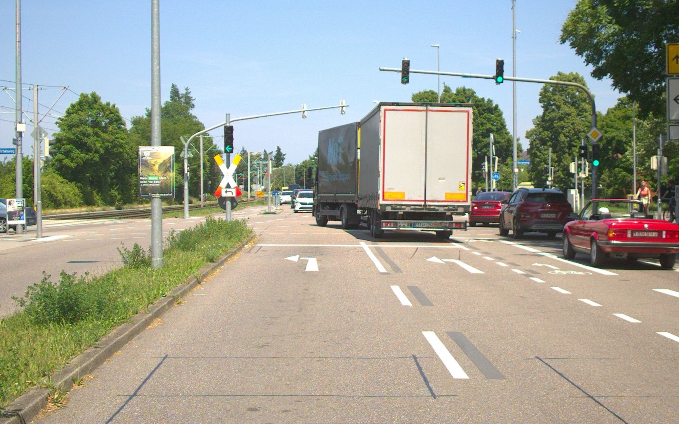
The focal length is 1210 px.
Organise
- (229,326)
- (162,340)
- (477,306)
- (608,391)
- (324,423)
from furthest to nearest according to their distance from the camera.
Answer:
(477,306)
(229,326)
(162,340)
(608,391)
(324,423)

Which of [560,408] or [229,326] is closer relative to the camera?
[560,408]

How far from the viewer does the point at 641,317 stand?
14763mm

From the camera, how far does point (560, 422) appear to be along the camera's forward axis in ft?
26.2

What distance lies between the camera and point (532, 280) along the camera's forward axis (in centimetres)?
2049

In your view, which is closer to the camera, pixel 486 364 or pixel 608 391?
pixel 608 391

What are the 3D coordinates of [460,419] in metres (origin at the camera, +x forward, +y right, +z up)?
(8.04, 0.82, -1.39)

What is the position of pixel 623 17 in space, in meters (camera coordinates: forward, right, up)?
(36.62, 8.65, 5.72)

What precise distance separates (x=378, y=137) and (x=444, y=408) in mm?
28554

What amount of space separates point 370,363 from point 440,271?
1152 centimetres

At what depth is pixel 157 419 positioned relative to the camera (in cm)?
799

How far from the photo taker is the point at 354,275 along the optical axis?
2087 centimetres

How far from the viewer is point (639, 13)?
39016 millimetres

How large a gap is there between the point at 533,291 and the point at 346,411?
10.3 meters

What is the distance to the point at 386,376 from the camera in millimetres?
9874

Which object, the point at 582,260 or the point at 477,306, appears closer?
the point at 477,306

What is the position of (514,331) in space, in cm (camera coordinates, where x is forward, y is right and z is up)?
(1294, 189, -132)

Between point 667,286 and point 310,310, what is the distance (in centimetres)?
717

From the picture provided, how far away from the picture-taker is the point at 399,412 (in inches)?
327

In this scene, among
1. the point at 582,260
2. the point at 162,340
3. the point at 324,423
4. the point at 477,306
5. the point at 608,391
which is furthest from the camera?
the point at 582,260

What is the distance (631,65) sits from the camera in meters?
38.8

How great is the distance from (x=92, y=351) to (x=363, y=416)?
3.30 meters

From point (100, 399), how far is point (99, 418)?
0.79 meters
